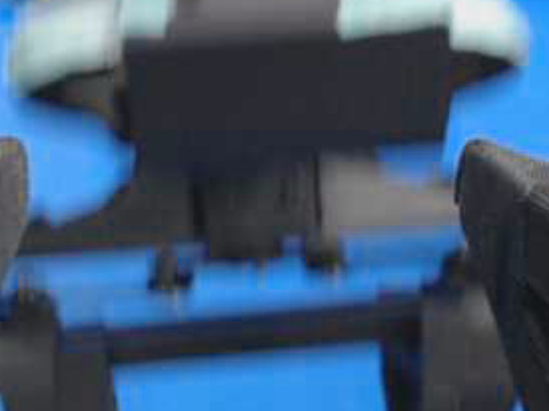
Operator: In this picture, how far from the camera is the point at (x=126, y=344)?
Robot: 25.9 cm
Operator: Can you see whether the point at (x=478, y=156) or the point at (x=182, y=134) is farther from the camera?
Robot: the point at (x=182, y=134)
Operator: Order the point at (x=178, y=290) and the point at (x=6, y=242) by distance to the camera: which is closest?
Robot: the point at (x=6, y=242)
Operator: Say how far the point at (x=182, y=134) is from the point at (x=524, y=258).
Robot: 11.3 cm
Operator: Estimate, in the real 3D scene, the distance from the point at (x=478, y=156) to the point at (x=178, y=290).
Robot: 11.6 cm
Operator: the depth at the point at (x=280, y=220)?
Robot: 25.7 cm
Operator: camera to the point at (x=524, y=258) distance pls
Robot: 13.9 cm
